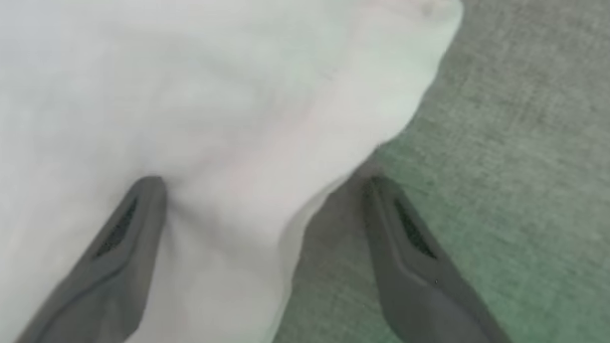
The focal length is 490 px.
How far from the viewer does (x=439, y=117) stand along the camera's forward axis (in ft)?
0.332

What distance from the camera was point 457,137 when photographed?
4.00 inches

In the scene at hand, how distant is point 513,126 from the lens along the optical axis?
0.103m

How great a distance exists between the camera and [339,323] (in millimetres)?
98

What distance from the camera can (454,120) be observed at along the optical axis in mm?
102

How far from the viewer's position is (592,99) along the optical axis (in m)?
0.106

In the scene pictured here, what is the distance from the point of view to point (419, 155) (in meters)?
0.101

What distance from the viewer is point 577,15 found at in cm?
10.7
